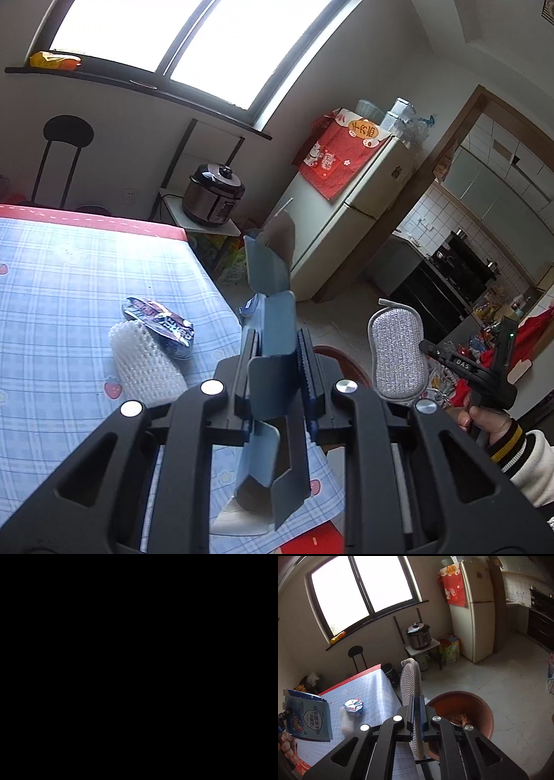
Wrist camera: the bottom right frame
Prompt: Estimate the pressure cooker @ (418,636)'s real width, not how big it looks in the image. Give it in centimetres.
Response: 27.6 centimetres.

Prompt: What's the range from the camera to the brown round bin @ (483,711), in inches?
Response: 11.8 inches.

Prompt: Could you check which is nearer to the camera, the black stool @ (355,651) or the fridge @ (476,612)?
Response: The fridge.

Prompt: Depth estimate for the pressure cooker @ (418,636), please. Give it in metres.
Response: 1.114 metres.

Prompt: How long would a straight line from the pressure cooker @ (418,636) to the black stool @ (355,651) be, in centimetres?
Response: 76.7 centimetres.

